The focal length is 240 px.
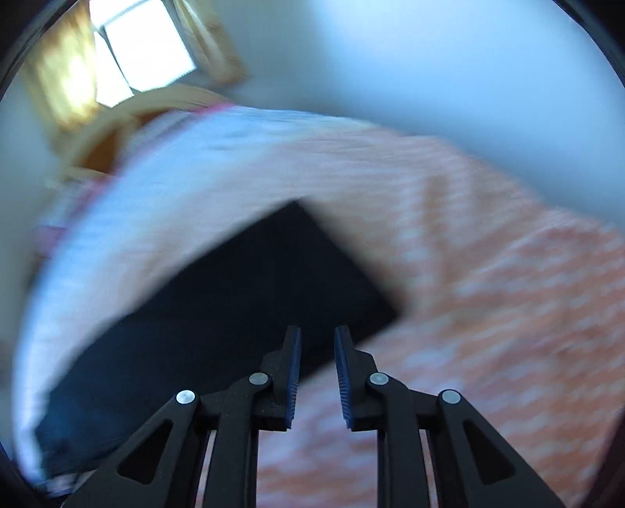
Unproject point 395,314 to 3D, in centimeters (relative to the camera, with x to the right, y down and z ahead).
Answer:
(5.0, 2.8, 14.0)

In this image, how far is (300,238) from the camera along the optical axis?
0.197 m

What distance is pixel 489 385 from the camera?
0.100 metres

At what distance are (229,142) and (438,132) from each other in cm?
95.6

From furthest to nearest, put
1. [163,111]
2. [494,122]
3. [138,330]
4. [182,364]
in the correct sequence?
[163,111]
[494,122]
[138,330]
[182,364]

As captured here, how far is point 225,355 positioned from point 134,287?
16.8 cm

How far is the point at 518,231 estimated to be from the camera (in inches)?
6.04

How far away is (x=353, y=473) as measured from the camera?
9.1 cm

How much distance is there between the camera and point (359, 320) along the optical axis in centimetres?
14.5

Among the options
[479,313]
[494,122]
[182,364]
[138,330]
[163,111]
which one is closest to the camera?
[479,313]

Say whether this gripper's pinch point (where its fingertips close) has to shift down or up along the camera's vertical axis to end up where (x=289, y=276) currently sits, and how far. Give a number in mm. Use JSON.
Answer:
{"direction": "up", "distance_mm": 31}

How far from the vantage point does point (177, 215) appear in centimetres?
31.8

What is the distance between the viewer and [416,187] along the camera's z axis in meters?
0.202

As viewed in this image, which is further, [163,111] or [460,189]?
[163,111]

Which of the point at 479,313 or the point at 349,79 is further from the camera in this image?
the point at 349,79

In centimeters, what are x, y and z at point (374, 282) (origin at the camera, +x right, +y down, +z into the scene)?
(4.0, 0.9, 15.7)

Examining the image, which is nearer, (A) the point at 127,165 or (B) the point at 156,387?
(B) the point at 156,387

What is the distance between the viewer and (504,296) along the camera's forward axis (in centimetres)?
12.8

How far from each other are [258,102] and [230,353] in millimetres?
1947

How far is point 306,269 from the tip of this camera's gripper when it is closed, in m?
0.060

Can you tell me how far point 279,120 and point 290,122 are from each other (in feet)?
0.160

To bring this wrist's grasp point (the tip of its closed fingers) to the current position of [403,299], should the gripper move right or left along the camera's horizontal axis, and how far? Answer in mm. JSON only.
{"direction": "right", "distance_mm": 55}

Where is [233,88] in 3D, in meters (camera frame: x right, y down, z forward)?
(-0.608, -1.342, 1.328)

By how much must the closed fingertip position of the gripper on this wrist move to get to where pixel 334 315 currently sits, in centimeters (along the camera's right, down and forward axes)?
(1.2, -0.7, 2.1)

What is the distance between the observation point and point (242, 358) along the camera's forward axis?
14.3 cm

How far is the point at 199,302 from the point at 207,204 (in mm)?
178

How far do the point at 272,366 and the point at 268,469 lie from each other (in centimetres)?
8.4
